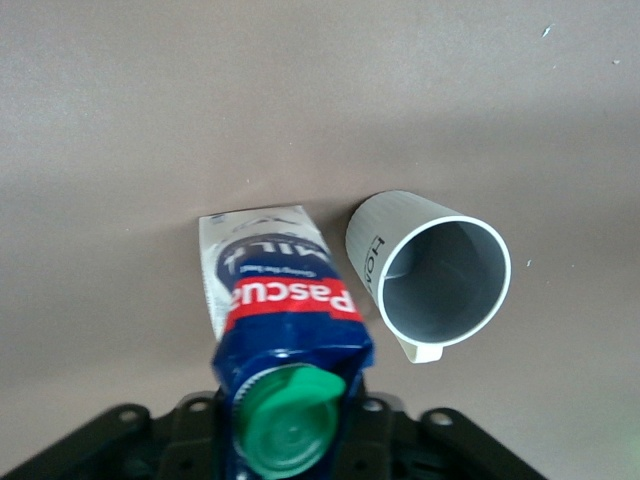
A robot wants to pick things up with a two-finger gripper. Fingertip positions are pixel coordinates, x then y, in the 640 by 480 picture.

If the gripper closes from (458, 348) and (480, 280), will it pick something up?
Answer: No

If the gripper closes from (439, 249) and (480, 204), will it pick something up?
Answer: Yes

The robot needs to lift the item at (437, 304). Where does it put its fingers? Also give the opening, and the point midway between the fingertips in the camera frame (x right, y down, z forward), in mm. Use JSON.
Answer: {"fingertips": [[337, 270], [400, 263]], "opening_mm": 43, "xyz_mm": [31, 15, 256]}

